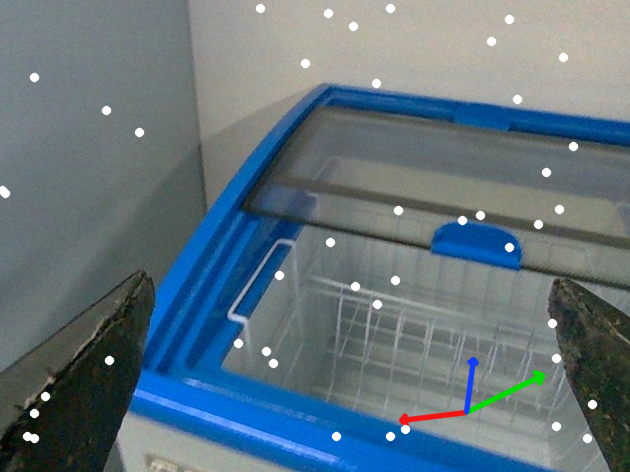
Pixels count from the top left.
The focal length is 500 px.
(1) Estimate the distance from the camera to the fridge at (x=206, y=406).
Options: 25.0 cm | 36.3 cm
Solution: 36.3 cm
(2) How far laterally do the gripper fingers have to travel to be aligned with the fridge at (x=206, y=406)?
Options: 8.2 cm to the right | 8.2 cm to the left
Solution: 8.2 cm to the left
